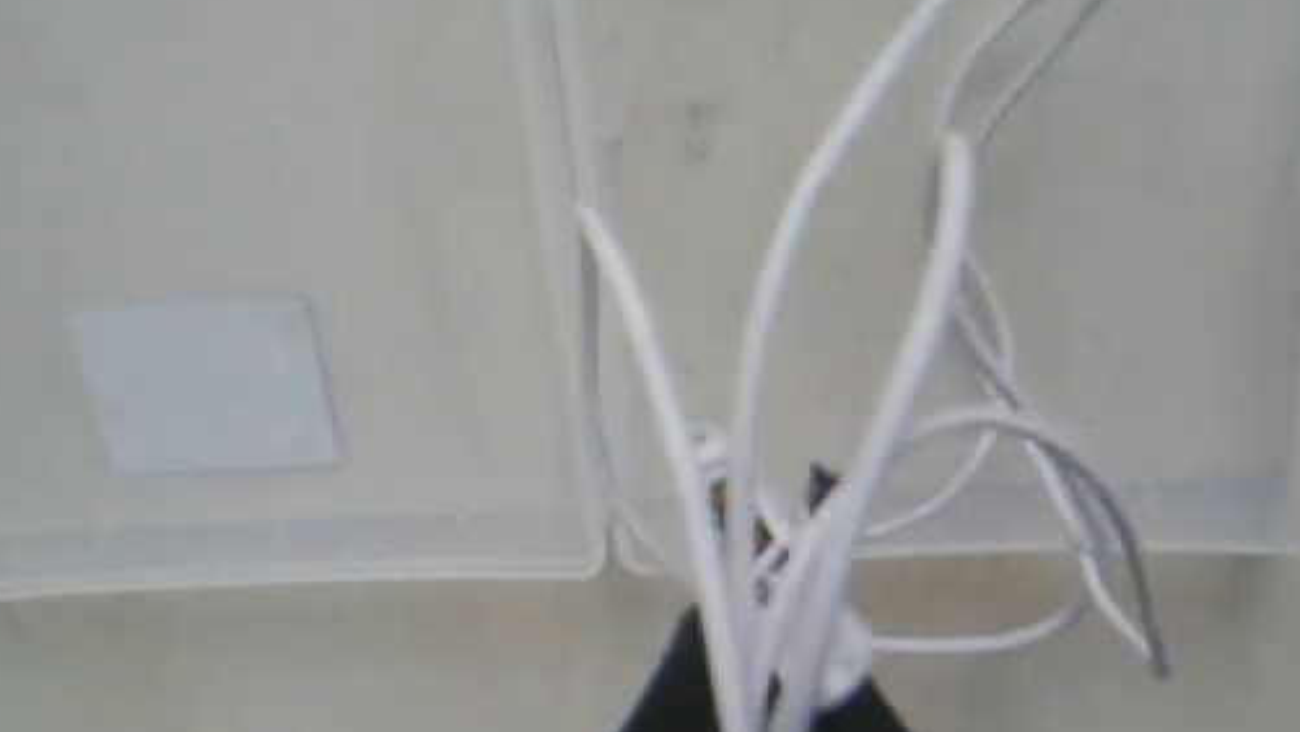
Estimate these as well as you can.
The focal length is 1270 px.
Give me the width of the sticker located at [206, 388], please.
3 centimeters
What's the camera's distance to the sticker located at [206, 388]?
17 centimeters
